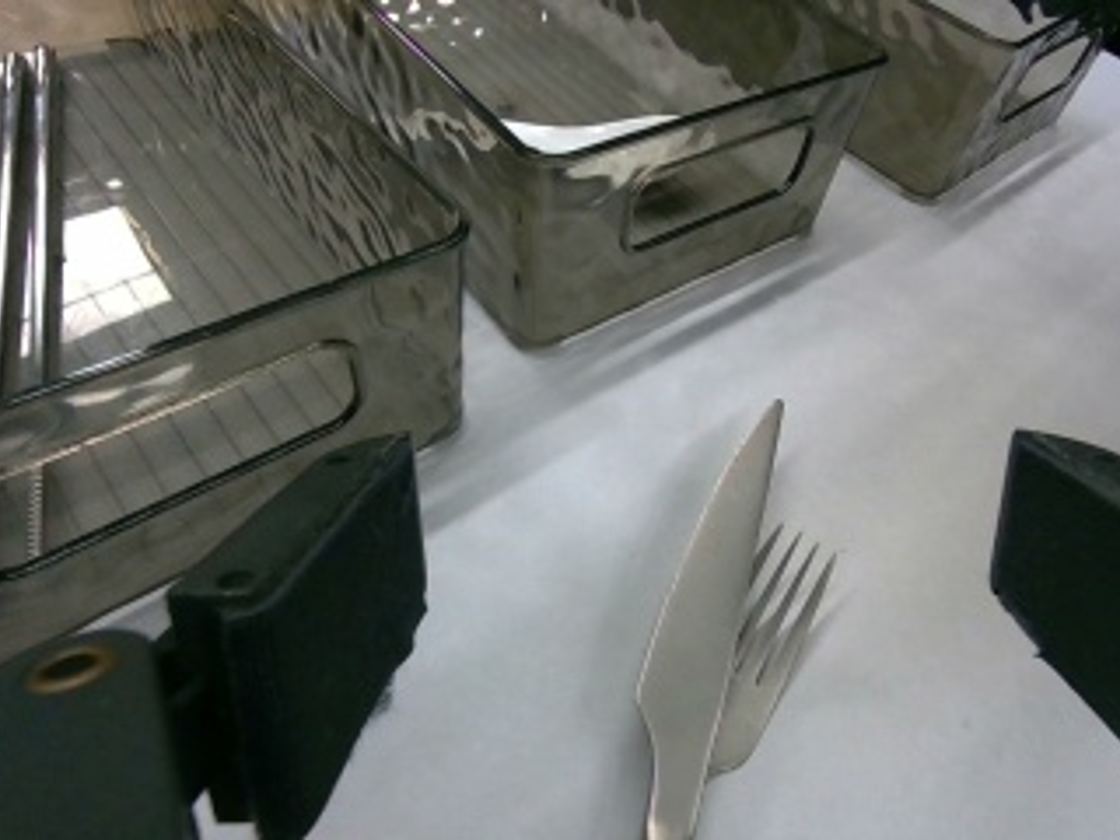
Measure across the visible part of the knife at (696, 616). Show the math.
Real size: about 2.0 cm
Endpoints: (663, 609), (738, 626)
Size in the image = sqrt((738 - 663)^2 + (626 - 609)^2) = 77 px
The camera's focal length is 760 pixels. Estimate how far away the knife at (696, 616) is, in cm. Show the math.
Depth = focal length * real size / size in the image = 760 * 2.0 / 77 = 19.7 cm
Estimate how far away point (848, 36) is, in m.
0.275
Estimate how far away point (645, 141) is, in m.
0.213
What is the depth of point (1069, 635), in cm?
8.4
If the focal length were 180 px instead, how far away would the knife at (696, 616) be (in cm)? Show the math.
Depth = focal length * real size / size in the image = 180 * 2.0 / 77 = 4.7 cm
